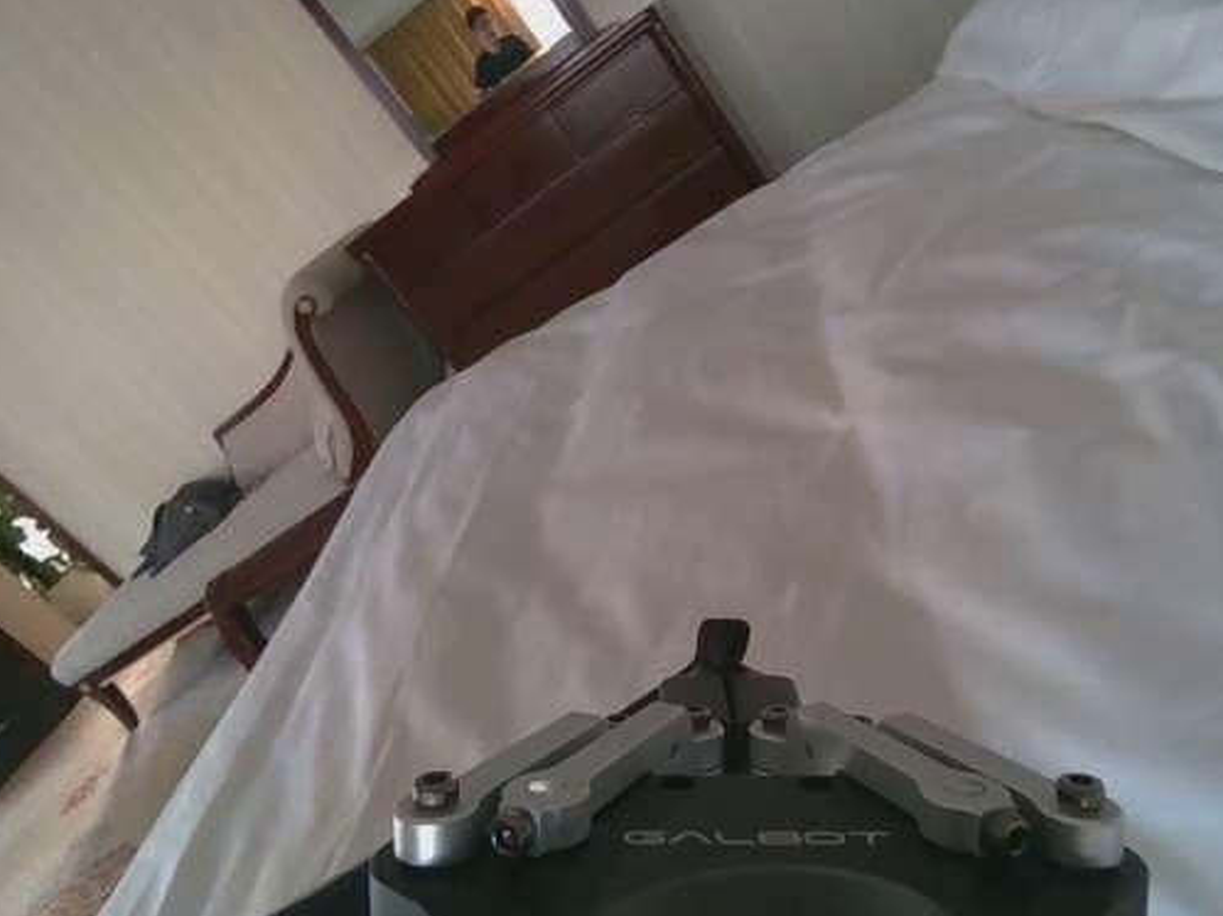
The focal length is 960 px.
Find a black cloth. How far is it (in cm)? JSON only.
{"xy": [494, 69], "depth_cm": 307.4}
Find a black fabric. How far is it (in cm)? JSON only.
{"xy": [200, 502], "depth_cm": 362.2}
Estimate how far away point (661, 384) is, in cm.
89.4
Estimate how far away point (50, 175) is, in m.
3.31
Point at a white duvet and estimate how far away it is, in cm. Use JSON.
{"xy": [1049, 413], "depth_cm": 49.5}
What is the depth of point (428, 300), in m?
3.00
